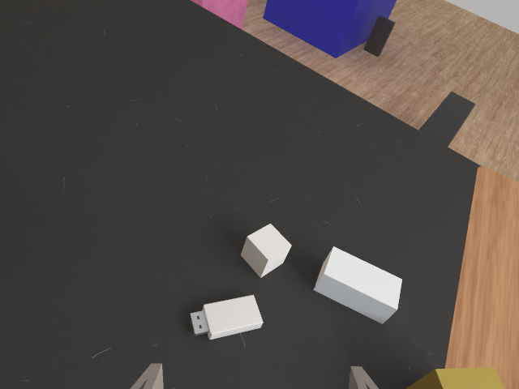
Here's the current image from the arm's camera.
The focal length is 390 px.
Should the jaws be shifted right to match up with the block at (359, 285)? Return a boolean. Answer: true
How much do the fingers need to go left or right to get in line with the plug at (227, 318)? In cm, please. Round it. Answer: left: 2 centimeters
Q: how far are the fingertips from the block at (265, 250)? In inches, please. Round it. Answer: 5 inches
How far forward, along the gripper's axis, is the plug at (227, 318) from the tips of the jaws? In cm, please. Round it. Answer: 10 centimeters
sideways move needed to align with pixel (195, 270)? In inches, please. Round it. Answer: left: 2 inches
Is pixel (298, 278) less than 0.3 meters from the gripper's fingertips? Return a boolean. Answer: true
